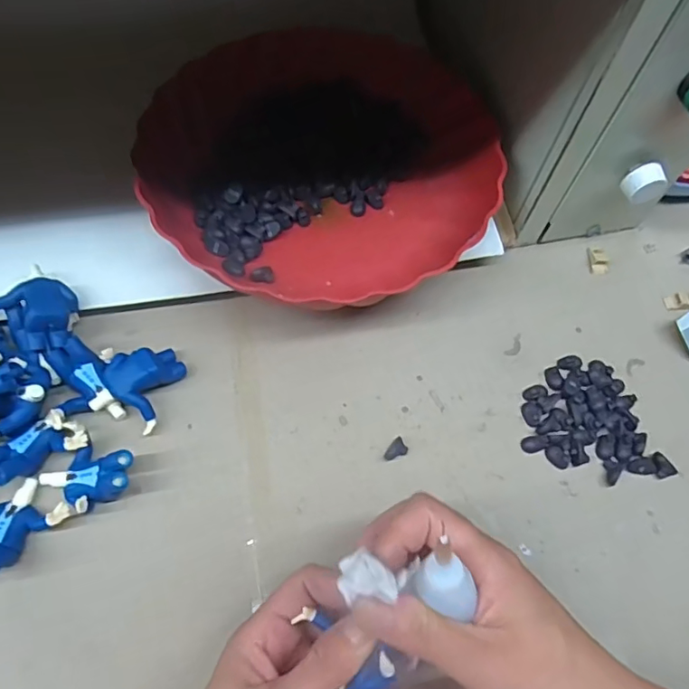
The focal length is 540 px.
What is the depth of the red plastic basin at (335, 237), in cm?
40.0
